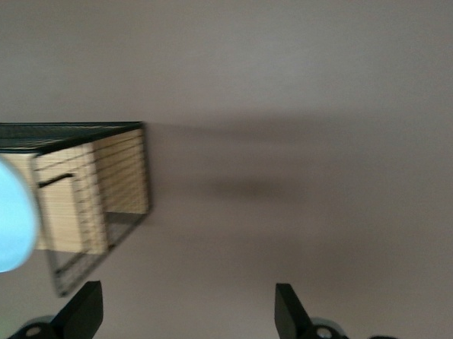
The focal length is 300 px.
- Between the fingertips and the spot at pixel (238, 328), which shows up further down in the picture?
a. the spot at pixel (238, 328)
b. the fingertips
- a
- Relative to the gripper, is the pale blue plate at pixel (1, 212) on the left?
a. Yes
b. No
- a
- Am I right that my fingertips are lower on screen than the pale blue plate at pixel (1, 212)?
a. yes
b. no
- a
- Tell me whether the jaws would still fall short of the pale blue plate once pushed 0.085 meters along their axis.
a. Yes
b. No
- a
